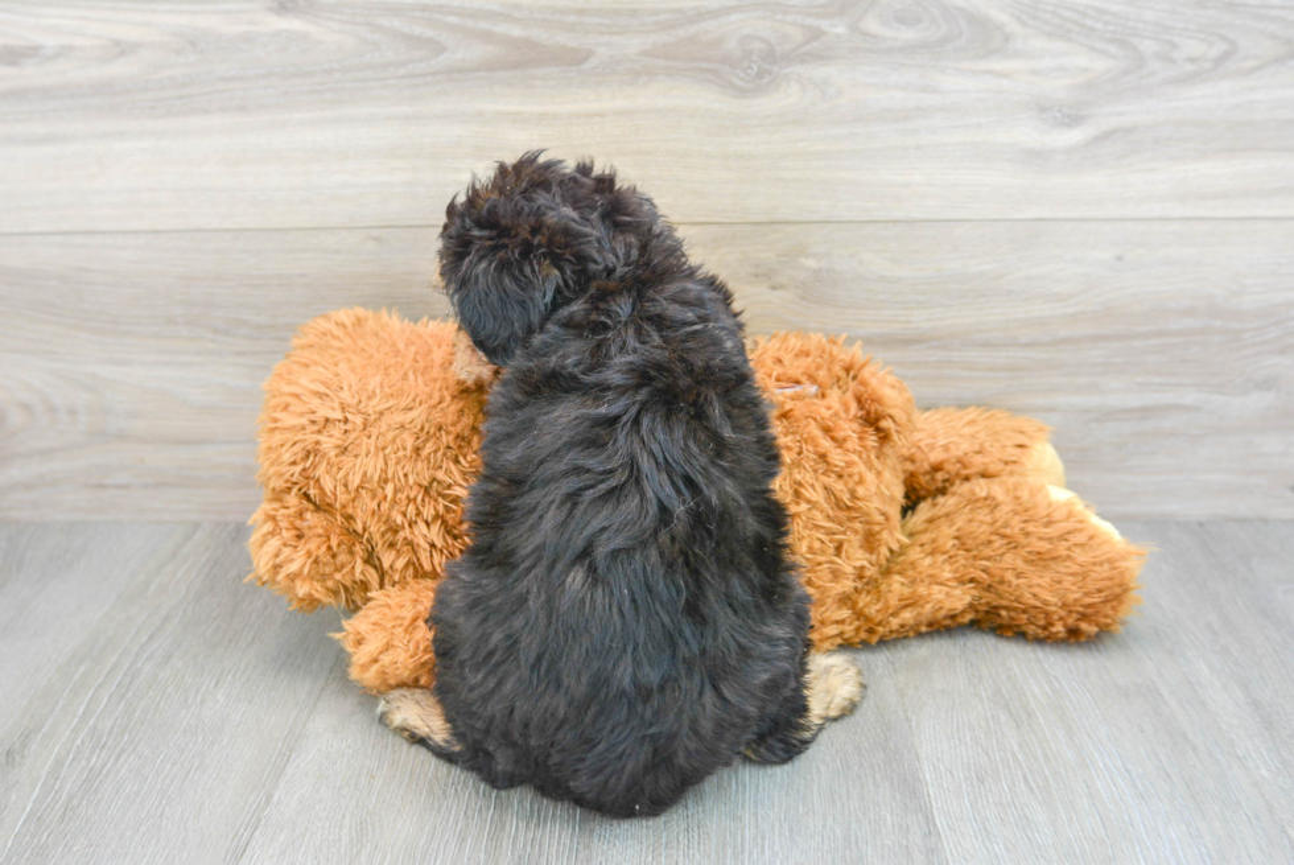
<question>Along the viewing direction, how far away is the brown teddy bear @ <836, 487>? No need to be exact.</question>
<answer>56 centimetres</answer>
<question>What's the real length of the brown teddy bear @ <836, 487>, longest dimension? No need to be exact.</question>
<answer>43 centimetres</answer>
